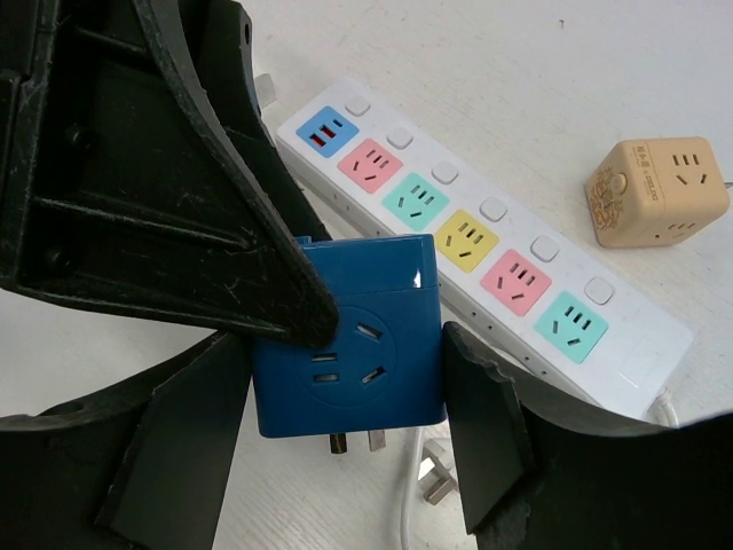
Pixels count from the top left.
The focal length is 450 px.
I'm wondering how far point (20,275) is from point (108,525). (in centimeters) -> 6.5 cm.
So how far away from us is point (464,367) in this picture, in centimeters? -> 11.6 cm.
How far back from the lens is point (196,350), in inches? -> 4.5 in.
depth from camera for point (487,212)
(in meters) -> 0.296 m.
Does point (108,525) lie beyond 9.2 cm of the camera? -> No.
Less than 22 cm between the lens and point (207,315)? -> Yes.
